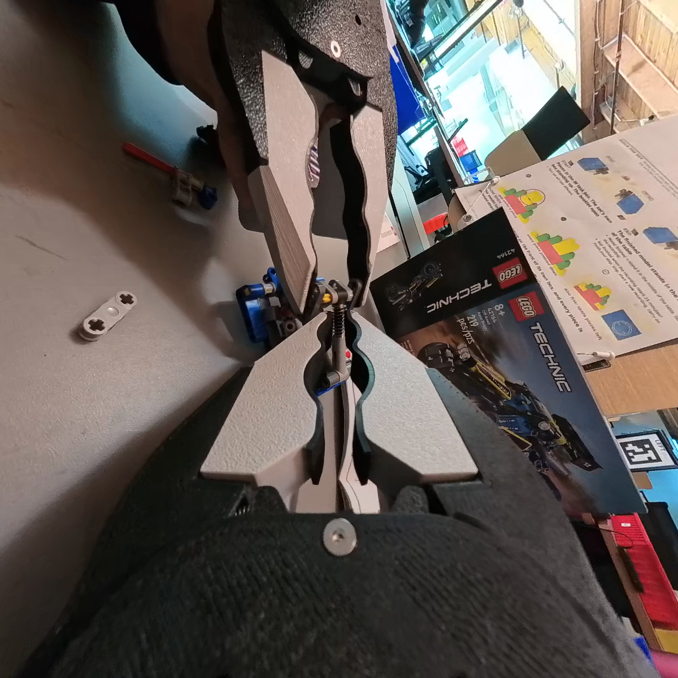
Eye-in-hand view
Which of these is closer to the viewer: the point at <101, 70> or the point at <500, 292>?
The point at <101, 70>
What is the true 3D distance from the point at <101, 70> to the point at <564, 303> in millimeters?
441mm
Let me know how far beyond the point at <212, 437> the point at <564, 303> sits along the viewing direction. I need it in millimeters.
259mm
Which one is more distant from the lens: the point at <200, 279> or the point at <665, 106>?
The point at <665, 106>
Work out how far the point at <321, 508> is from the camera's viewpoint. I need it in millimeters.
164mm
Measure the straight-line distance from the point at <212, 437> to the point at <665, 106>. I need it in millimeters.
6908mm
